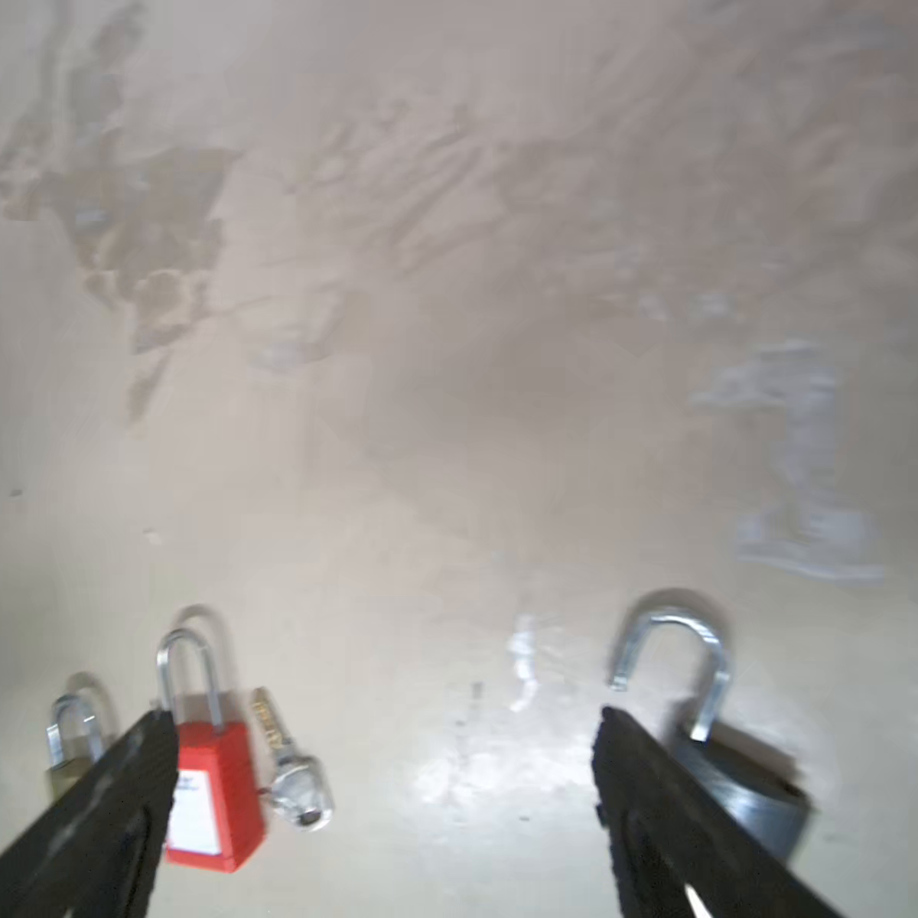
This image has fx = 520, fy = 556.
If the small grey padlock at x=758, y=798 were perfectly sharp in this shot, would any blur on the red padlock at x=218, y=830 come from it being behind the focus or in front of the focus?
Options: behind the focus | in front of the focus

behind the focus

Does nudging the red padlock at x=218, y=830 on its left side, as the camera sees it, move it farther or closer, relative to the small grey padlock at x=758, y=798?
Options: farther | closer

closer

When swapping the red padlock at x=218, y=830 and the small grey padlock at x=758, y=798, which object travels toward the left of the frame: the small grey padlock at x=758, y=798 or the red padlock at x=218, y=830?
Options: the red padlock | the small grey padlock

the small grey padlock

